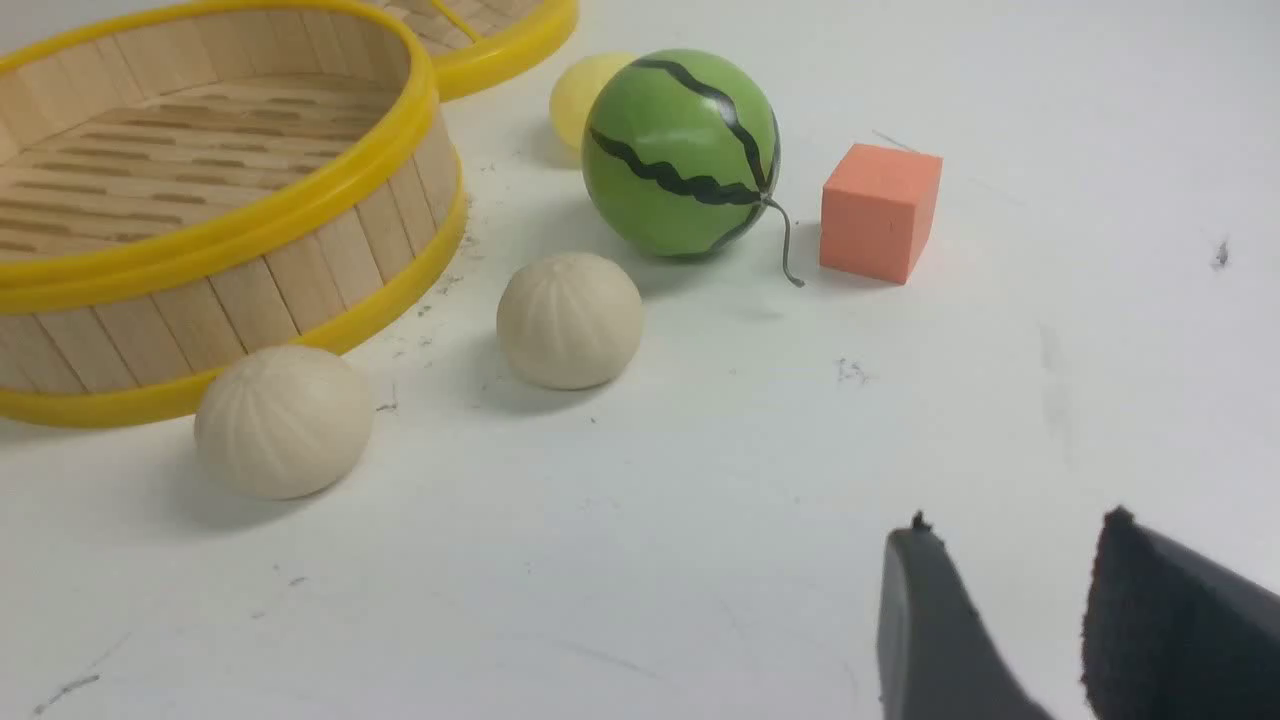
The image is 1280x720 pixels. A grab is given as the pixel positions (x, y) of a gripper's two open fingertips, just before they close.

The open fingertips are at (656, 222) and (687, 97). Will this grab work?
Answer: Yes

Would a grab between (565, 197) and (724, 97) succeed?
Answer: Yes

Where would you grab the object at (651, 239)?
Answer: [[567, 147], [790, 167]]

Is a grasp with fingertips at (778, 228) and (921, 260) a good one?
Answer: No

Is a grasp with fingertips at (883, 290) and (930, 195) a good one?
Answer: Yes

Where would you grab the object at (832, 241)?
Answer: [[809, 219], [954, 249]]

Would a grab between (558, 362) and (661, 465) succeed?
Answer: No

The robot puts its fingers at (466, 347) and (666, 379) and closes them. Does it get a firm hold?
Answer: Yes

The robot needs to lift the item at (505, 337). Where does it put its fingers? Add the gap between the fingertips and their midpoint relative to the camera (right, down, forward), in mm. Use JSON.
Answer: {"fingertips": [[486, 339], [664, 355]], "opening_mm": 66, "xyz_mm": [-30, -10, 317]}

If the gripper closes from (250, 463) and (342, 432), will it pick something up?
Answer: No

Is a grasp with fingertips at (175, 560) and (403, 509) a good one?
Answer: No

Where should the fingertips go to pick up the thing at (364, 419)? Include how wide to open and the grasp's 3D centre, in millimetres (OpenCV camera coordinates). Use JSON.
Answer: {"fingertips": [[181, 486], [405, 410]], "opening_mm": 71, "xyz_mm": [-117, 23, 294]}

